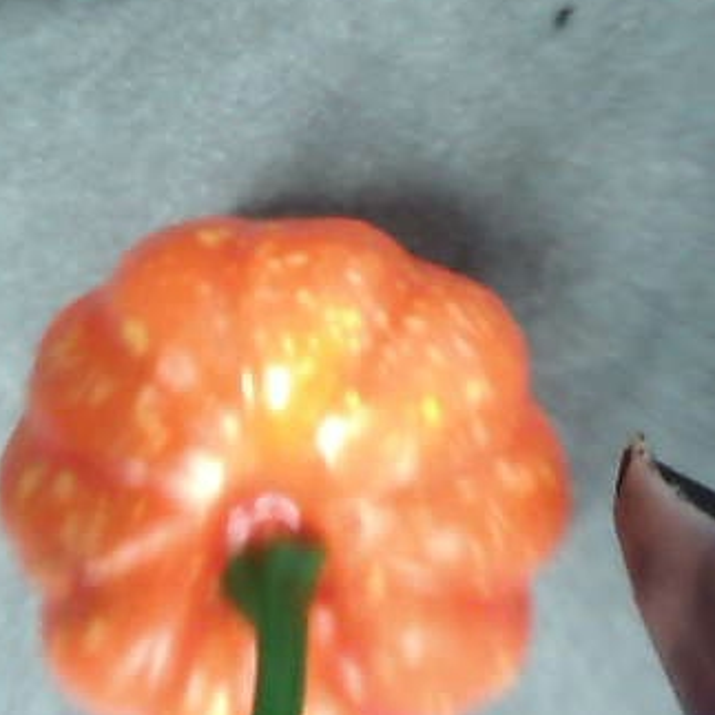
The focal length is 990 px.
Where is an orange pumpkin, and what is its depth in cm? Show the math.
Location: (271, 379)
Edge pixels: (1, 498), (567, 498)
Apparent size = 567 - 1 = 566 px
Actual size: about 7.6 cm
Distance = focal length * actual size / apparent size = 990 * 7.6 / 566 = 13.3 cm
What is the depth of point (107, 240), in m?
0.186
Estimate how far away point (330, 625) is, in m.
0.126
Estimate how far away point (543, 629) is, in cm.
18.0
